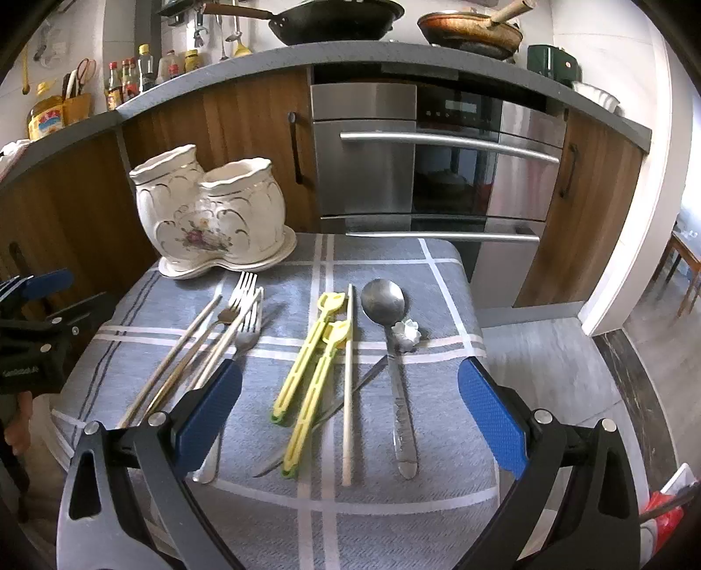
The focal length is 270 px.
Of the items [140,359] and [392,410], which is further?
[140,359]

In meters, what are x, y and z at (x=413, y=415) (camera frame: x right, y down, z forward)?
(0.047, 0.090, 0.172)

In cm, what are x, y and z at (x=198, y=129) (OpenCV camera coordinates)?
(-31.3, -33.3, 43.1)

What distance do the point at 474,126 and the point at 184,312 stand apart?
23.54 inches

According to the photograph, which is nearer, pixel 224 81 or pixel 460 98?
pixel 224 81

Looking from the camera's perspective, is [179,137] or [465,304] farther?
[179,137]

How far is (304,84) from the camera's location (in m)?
0.40

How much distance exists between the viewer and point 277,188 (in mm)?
267

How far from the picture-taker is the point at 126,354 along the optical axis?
0.688ft

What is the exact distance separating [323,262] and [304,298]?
2.45 inches

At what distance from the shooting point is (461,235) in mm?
561

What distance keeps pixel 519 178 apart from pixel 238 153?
24.93 inches

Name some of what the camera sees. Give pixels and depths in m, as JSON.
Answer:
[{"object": "silver fork", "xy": [245, 337], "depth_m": 0.232}, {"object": "floor", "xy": [547, 350], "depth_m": 0.751}, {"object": "knife", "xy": [333, 407], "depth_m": 0.178}, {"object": "steel oven", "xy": [438, 162], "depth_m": 0.500}, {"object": "grey checked cloth", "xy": [394, 263], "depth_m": 0.306}, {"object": "white two-cup ceramic utensil holder", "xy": [210, 219], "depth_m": 0.240}]

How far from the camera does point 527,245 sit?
1.994 ft

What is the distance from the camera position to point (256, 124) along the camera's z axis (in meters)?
0.44

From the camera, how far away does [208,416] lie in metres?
0.07

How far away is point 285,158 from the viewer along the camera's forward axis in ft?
1.62

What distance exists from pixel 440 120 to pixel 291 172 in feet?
1.07
